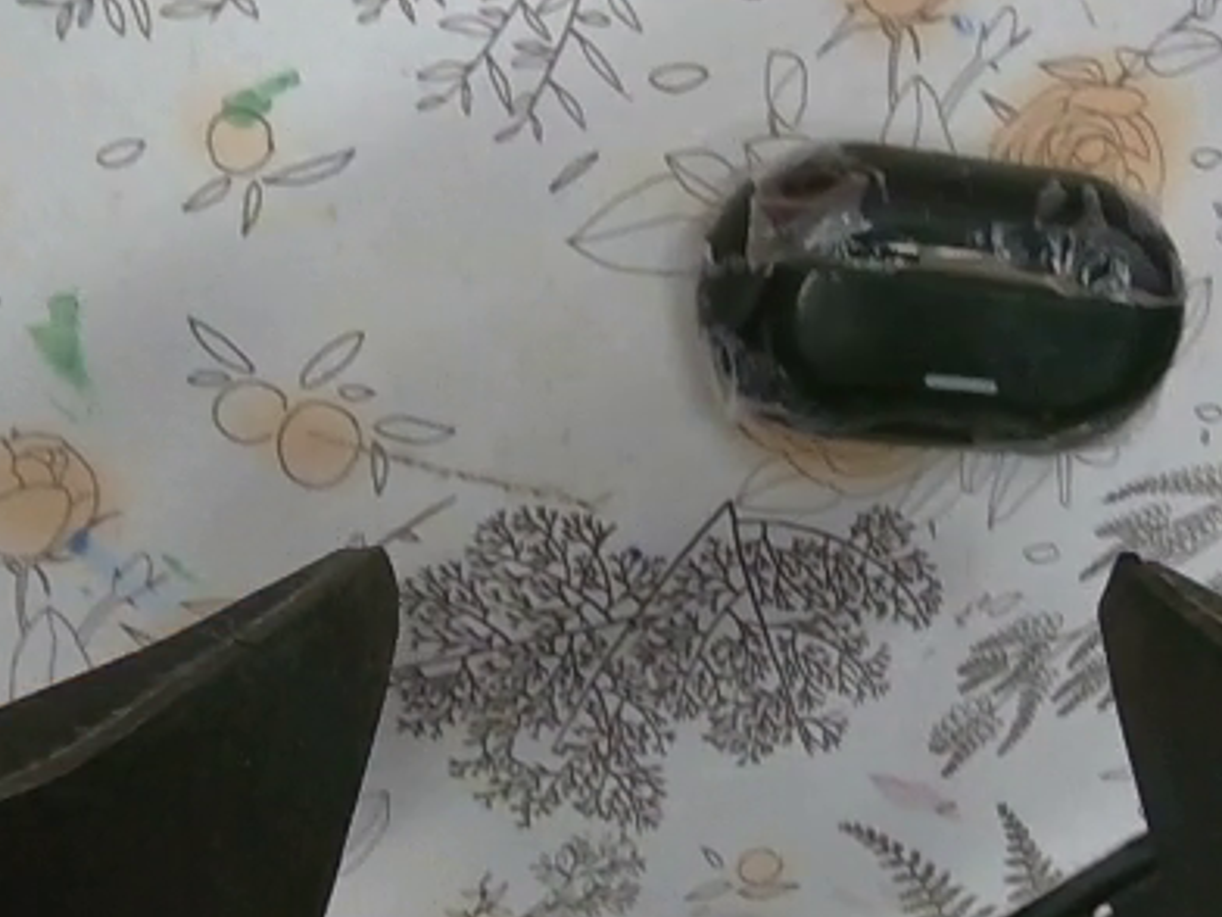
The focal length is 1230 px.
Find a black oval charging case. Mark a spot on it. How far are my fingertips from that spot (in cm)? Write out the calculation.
Where the fingertips would meet: at (749, 587), depth: about 14.9 cm
Black oval charging case: at (893, 294), depth: about 15.1 cm
Ahead = object depth - fingertip depth = 15.1 - 14.9 = 0.2 cm
Right of the fingertips: about 1.8 cm
Down from the fingertips: about -3.6 cm
Total distance = sqrt(ahead^2 + right^2 + down^2) = sqrt(0.2^2 + 1.8^2 + (-3.6)^2) = 4.0 cm
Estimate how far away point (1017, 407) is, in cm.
16.1
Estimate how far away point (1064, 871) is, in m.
0.219
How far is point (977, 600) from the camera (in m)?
0.198
